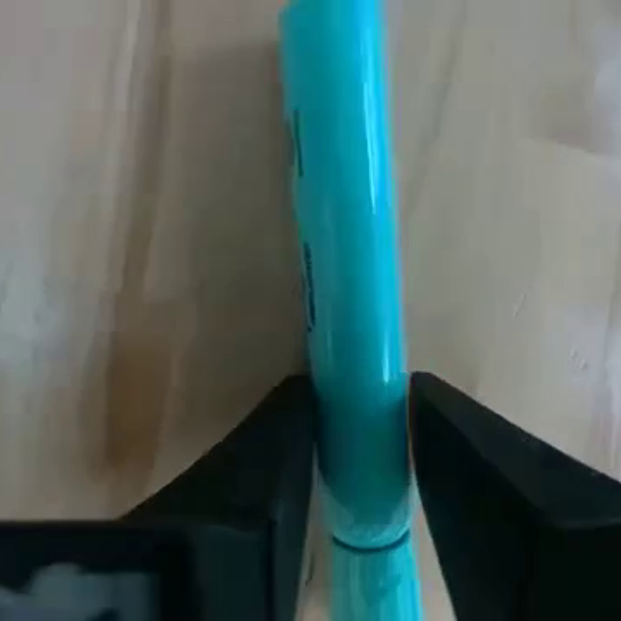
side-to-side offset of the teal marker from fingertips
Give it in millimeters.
left: 6 mm
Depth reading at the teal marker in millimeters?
90 mm
